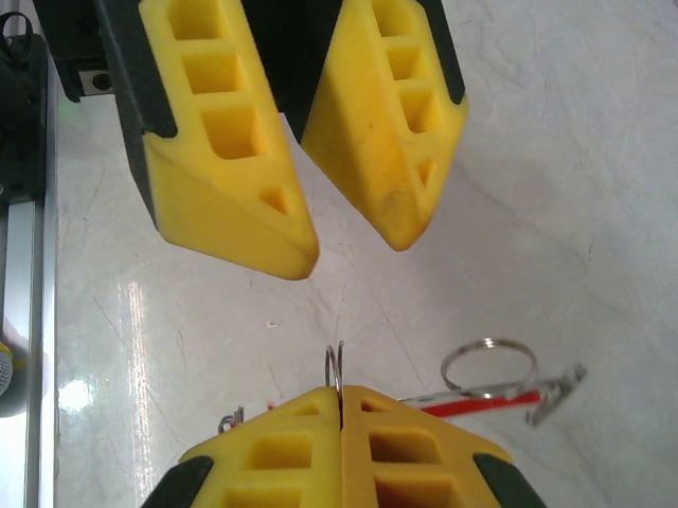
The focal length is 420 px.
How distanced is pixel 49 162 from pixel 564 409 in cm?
48.3

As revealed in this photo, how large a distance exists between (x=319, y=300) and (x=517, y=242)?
0.595ft

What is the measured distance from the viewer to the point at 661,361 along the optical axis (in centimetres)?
32.8

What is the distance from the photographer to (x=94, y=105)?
1.327ft

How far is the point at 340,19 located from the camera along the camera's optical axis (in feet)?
0.345

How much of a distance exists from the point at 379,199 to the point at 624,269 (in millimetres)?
348

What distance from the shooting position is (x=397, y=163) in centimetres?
9.8

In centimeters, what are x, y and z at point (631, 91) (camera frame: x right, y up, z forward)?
(31.7, 17.5, 43.9)

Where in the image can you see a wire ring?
(336, 365)

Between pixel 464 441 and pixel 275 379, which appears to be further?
pixel 275 379

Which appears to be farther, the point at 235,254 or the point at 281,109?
the point at 281,109

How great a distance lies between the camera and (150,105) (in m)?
0.074

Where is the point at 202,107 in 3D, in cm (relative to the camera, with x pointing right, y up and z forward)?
(-2.5, 2.8, 7.8)

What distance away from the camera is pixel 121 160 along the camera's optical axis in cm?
38.1

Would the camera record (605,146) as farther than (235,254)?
Yes

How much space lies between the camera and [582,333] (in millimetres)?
335

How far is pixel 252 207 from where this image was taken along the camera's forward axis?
79 mm

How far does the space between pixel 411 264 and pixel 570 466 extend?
18.7 cm
